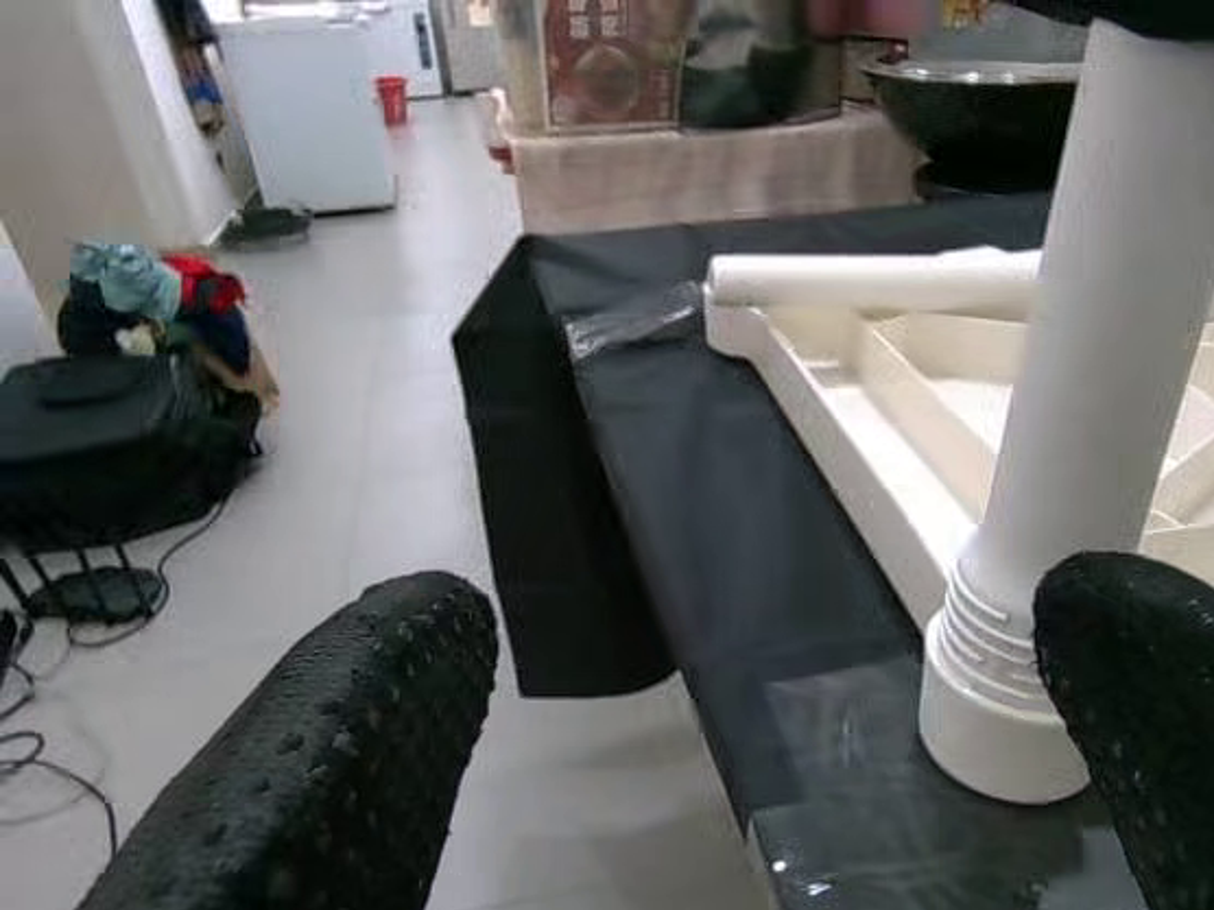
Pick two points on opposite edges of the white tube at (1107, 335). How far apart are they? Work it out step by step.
Actual span: about 17.6 cm
Edge pixels: (984, 793), (1187, 43)
Span in pixels = sqrt((1187 - 984)^2 + (793 - 43)^2) = 777 px
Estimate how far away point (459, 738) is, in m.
0.090
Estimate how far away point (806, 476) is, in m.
0.382
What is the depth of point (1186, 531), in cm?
26.7
